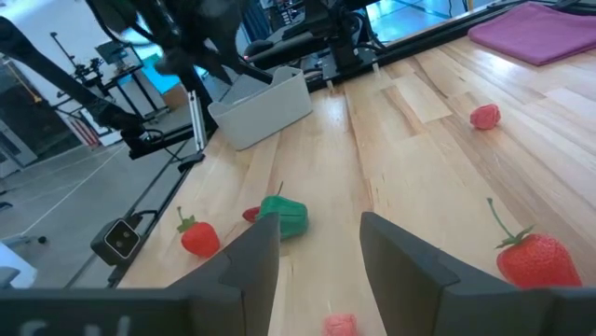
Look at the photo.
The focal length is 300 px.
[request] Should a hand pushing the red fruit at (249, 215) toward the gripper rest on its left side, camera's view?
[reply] yes
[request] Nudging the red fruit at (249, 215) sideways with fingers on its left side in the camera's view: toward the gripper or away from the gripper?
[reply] toward the gripper
